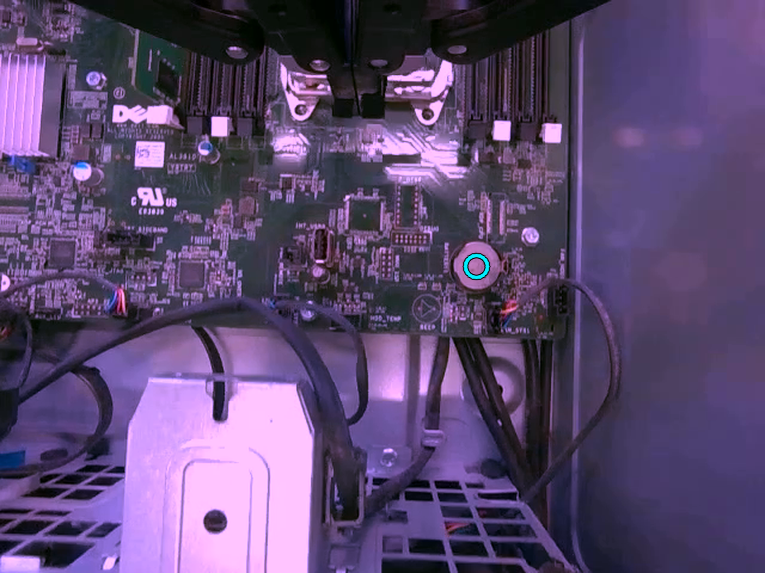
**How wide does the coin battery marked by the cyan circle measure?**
Approx. 2.0 cm.

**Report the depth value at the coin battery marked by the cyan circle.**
Approx. 19.9 cm.

